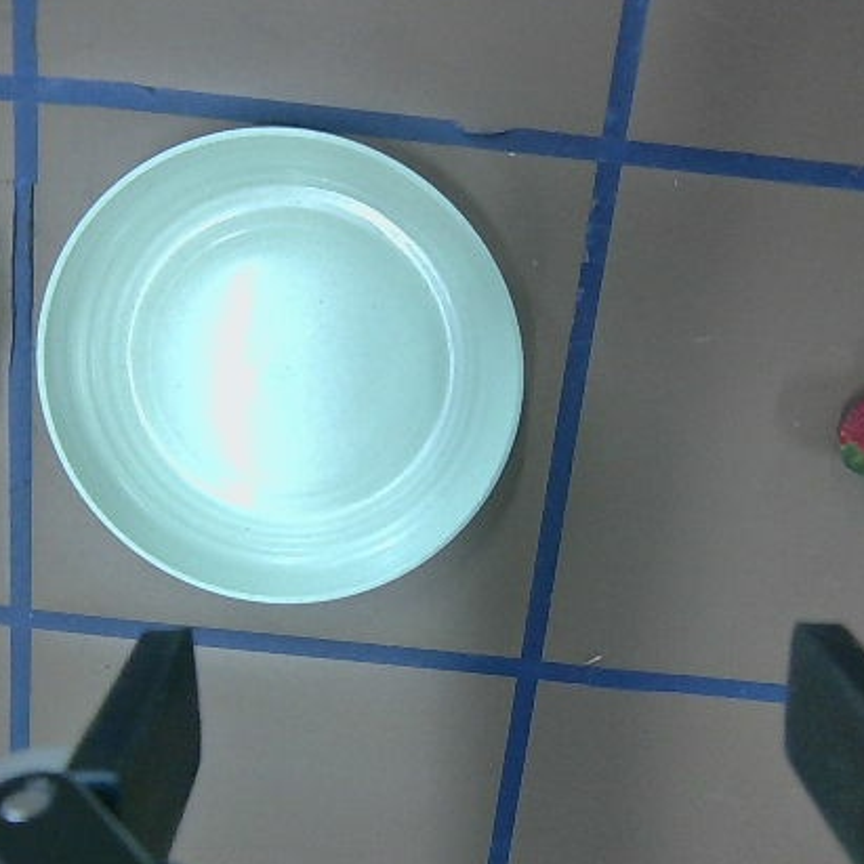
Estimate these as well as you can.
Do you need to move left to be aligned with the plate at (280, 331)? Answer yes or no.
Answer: yes
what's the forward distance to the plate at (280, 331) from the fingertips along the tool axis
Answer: roughly 26.1 cm
